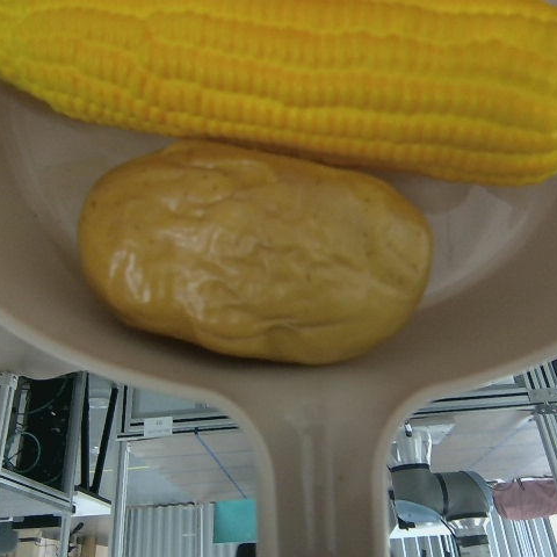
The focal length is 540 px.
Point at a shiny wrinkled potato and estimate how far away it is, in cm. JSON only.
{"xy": [251, 248], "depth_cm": 11.1}
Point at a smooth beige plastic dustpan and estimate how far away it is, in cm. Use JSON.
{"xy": [323, 463], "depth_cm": 9.9}
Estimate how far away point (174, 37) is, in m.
0.124
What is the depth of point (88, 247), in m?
0.121
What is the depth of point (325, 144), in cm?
12.8
